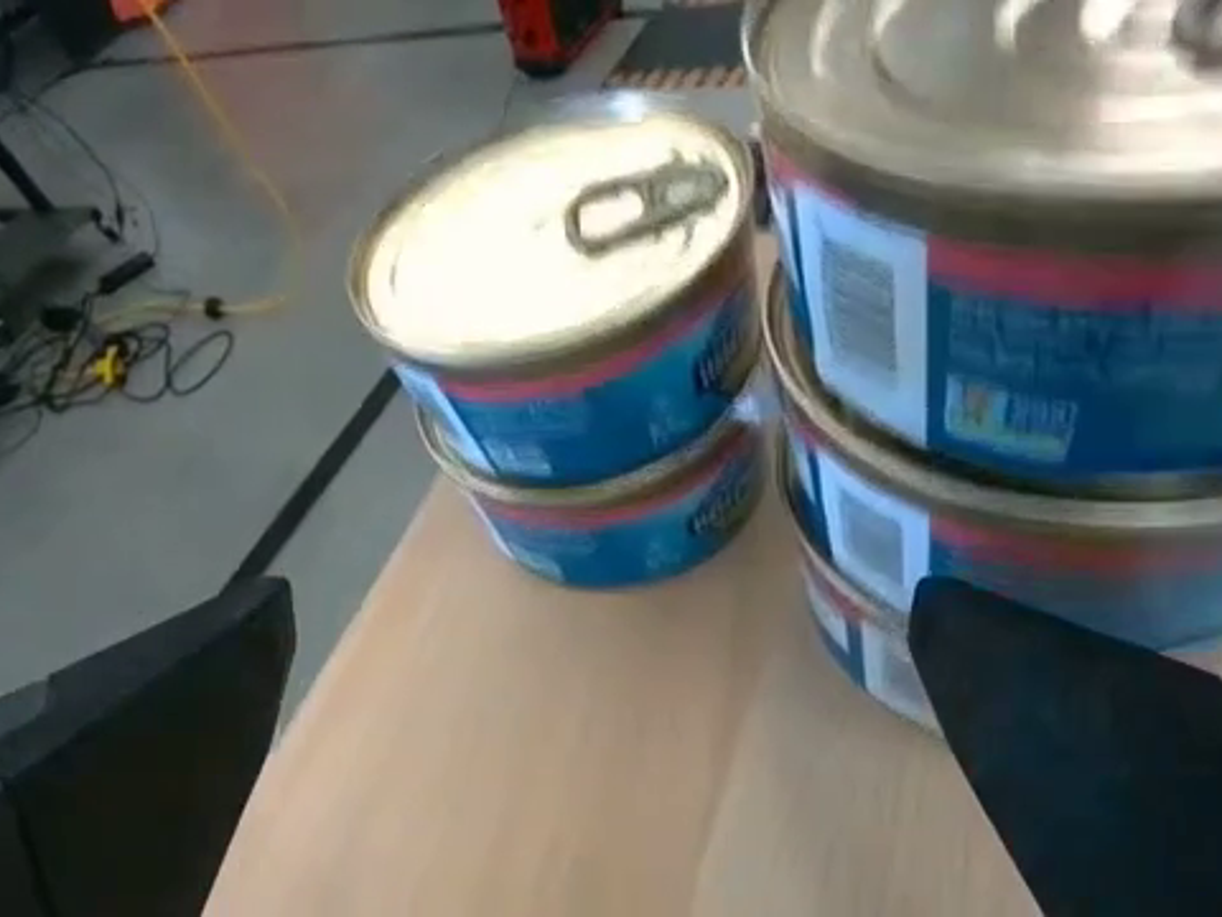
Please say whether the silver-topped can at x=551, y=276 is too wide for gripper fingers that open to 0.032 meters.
Yes
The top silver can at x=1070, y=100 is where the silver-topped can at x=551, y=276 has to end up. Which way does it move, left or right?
Right
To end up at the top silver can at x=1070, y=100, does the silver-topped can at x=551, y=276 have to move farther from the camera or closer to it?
Closer
